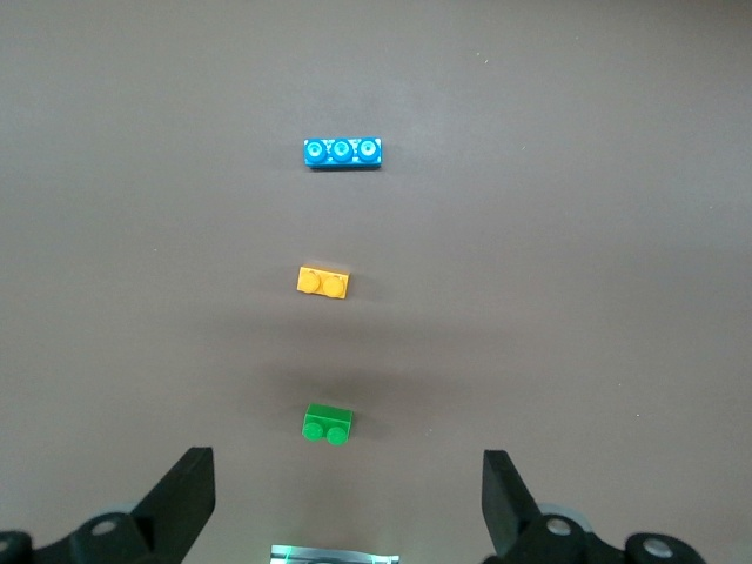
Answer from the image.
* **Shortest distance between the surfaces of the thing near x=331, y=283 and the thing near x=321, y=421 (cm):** 16.4
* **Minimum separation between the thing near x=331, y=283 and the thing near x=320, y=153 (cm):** 12.3
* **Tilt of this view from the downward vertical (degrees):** 9
